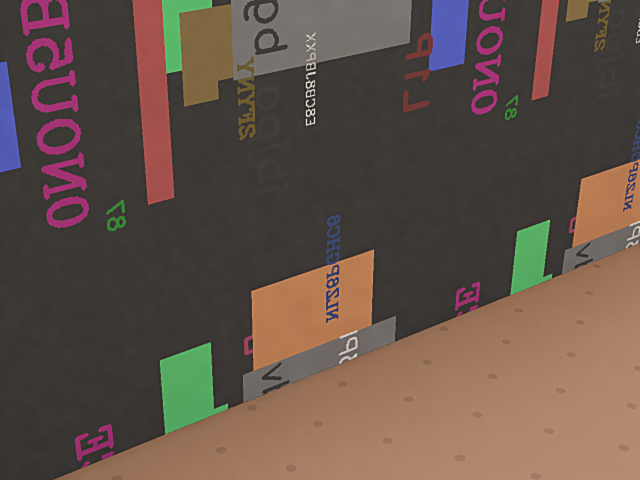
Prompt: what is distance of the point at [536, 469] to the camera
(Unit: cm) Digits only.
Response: 26

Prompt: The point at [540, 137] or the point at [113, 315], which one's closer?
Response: point at [113, 315]

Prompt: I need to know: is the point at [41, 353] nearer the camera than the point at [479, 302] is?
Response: Yes.

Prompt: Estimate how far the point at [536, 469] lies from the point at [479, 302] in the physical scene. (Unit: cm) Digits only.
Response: 8

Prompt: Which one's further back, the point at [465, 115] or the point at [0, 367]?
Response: point at [465, 115]

